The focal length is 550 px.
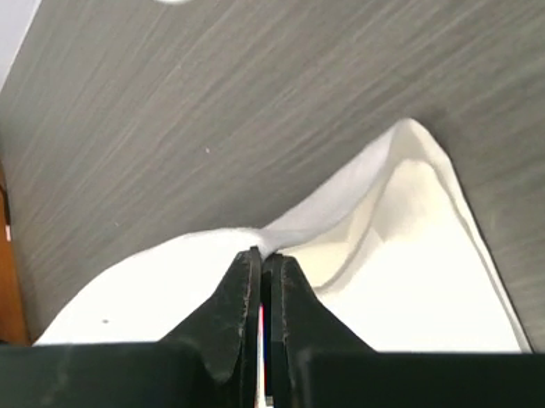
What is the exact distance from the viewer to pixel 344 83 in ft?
0.844

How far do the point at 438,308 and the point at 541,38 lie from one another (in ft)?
0.366

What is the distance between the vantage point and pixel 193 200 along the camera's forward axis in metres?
0.365

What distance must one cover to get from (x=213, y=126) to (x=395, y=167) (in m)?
0.143

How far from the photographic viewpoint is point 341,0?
0.254 m

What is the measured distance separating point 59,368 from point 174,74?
354 millimetres

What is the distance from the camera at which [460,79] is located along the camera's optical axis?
0.212 m

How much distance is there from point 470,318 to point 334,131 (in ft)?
0.350

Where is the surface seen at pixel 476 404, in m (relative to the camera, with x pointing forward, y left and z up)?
(0.032, -0.012, -0.012)

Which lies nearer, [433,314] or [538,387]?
[538,387]

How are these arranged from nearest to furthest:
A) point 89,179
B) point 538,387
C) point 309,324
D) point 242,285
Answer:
point 538,387 → point 309,324 → point 242,285 → point 89,179

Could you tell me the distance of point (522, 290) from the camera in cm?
20.0

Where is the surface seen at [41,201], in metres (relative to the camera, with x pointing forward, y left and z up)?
(0.604, 0.256, 0.002)

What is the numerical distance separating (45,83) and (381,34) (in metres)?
0.434

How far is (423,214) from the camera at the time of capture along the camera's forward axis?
22.7cm

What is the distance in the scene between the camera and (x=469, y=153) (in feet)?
0.694

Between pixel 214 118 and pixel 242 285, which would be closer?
pixel 242 285

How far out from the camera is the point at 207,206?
0.353 meters

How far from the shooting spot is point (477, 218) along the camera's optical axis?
8.32 inches

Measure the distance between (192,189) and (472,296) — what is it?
0.678 ft

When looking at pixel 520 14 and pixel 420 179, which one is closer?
pixel 520 14

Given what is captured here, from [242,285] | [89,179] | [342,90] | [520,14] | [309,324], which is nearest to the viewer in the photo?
[309,324]

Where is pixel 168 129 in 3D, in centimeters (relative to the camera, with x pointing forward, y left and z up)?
(38.1, 7.2, 5.2)
